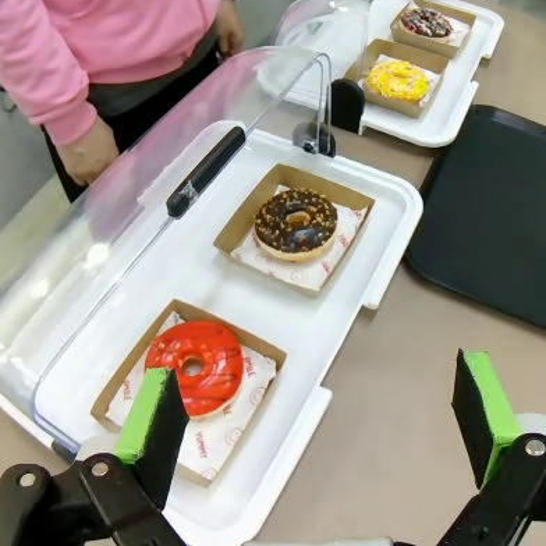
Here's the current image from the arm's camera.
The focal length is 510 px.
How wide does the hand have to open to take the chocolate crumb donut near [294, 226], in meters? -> 0.090
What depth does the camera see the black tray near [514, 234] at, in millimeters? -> 580
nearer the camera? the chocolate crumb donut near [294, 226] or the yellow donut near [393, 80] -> chocolate crumb donut
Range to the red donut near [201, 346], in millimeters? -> 449
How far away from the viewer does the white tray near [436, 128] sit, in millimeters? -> 687
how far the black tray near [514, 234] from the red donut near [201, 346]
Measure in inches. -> 15.5
